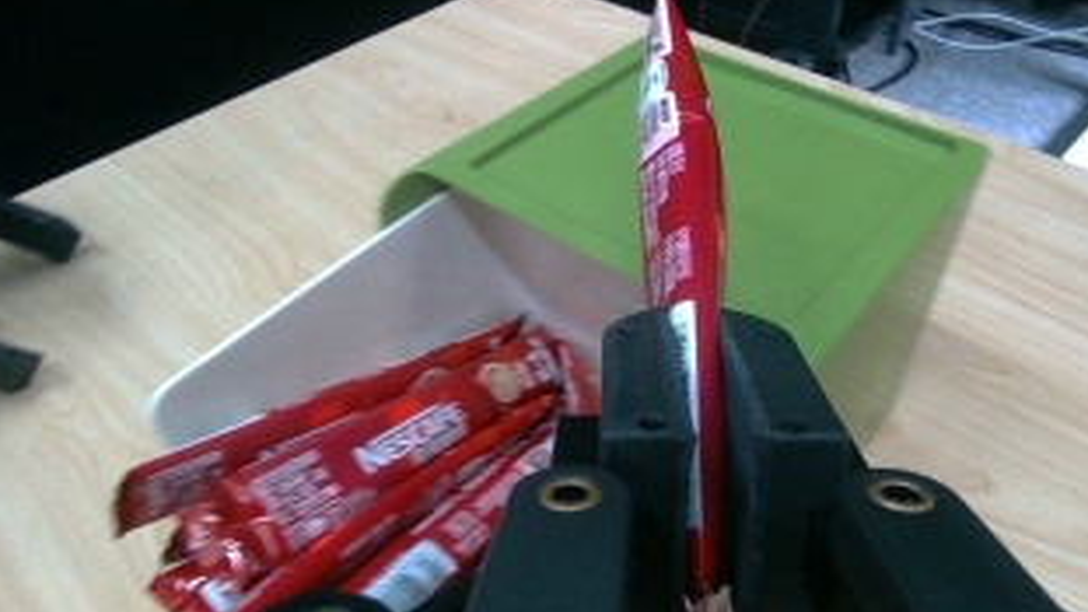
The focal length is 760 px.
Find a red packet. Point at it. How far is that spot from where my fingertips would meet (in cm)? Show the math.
Where the fingertips would meet: pixel (674, 386), depth ≈ 11.2 cm
Red packet: pixel (166, 484), depth ≈ 19.9 cm
Forward = object depth - fingertip depth = 19.9 - 11.2 = 8.7 cm
Right of the fingertips ≈ -12.7 cm
Down from the fingertips ≈ 3.1 cm
Total distance = sqrt(forward^2 + right^2 + down^2) = sqrt(8.7^2 + (-12.7)^2 + 3.1^2) = 15.7 cm
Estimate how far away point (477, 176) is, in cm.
23.9
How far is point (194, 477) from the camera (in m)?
0.204
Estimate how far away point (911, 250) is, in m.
0.207
